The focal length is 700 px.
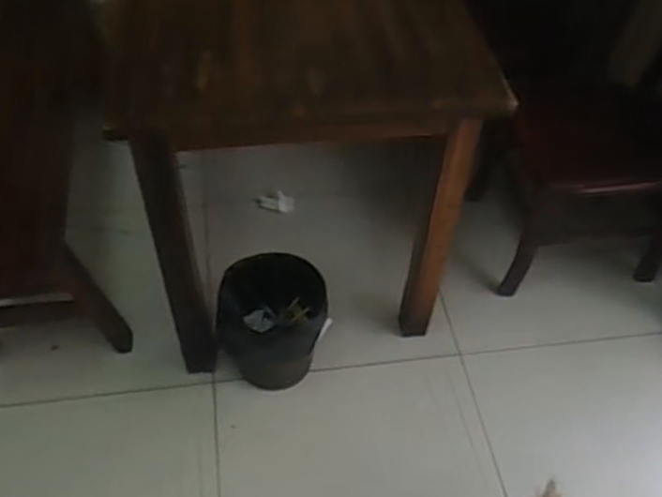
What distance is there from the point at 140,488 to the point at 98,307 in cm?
43.0

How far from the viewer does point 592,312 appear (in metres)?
1.805

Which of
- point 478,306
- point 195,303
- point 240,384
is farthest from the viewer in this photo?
point 478,306

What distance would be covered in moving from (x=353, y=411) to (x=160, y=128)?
760 mm

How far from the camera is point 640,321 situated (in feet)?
5.838

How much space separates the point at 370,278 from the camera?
1.981 m

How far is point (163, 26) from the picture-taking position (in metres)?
1.202

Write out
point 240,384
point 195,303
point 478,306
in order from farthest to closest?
point 478,306 → point 240,384 → point 195,303

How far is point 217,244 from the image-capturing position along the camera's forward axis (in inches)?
75.97

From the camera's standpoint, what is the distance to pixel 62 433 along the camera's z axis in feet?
4.966

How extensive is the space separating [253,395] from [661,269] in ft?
3.469

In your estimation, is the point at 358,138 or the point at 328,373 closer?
the point at 358,138

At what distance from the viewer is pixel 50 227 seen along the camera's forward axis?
1476 millimetres

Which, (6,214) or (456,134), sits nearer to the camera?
(456,134)

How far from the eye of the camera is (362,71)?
114.8 cm

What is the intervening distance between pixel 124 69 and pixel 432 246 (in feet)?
2.259

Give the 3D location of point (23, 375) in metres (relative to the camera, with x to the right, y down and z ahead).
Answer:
(-0.699, 0.289, 1.591)

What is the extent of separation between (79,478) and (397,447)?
2.205 feet

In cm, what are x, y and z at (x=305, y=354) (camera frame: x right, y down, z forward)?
(-5.7, 23.5, 154.4)

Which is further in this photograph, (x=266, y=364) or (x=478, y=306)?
(x=478, y=306)

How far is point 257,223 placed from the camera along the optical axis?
1.990 m

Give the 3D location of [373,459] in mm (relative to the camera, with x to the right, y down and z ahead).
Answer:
(92, 456, 1513)

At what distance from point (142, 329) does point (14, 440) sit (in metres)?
0.364
